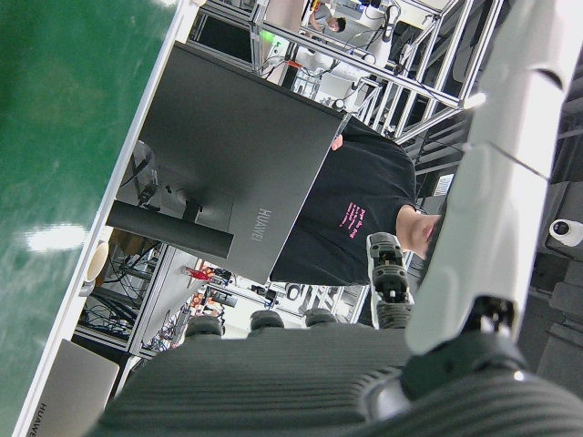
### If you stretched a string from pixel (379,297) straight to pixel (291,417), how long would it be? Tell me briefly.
About 133 mm.

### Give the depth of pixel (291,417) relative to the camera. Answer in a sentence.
It's about 91 mm away.

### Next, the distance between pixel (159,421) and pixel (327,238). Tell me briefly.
Looks like 1198 mm.

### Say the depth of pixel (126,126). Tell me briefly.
241 mm or so.

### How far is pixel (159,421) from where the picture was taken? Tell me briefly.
Somewhere near 97 mm.

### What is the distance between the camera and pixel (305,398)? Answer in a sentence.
That's 94 mm.

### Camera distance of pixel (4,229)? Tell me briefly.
Roughly 177 mm from the viewpoint.

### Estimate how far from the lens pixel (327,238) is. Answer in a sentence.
Pixel (327,238) sits about 1287 mm away.

